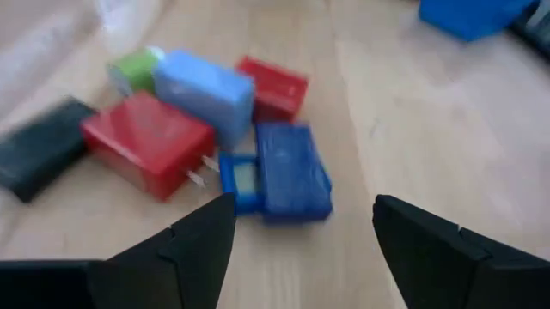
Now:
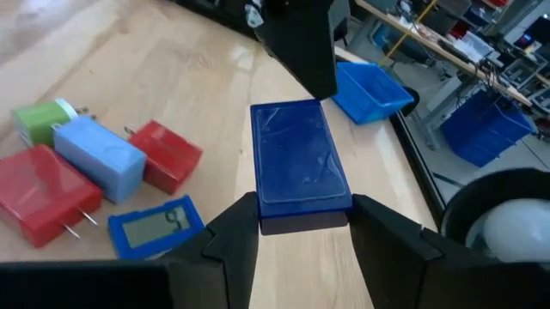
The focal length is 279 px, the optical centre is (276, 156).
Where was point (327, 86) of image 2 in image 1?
moved
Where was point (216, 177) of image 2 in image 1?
[327, 113]
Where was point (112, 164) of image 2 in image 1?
[221, 93]
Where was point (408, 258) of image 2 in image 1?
on the gripper
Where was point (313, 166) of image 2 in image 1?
moved
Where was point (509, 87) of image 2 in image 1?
out of view
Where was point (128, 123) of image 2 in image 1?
hidden
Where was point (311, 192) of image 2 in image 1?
moved
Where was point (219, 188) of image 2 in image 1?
[334, 124]
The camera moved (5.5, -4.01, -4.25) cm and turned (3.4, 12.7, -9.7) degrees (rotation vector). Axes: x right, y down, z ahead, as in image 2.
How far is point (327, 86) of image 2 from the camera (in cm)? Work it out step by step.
Match in image 1: it moved, so can't triangulate
Depth ≈ 13.8 cm
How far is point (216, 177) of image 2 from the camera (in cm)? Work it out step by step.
Match in image 1: (327, 113)
Lens distortion: small
With the camera's turn undone = (327, 113) rotated by (-3.4, -12.7, 9.7) degrees = (270, 134)
Disparity in x = 270 - 216 = 54 px
Pixels from centre = 270 - 276 = -6 px
Depth = (focal length * move right - pixels from centre * move ahead) / disparity = (279 * 5.5 - (-6) * (-4.25)) / 54 = (1534.5 - 25.5) / 54 = 1509 / 54 = 27.9 cm
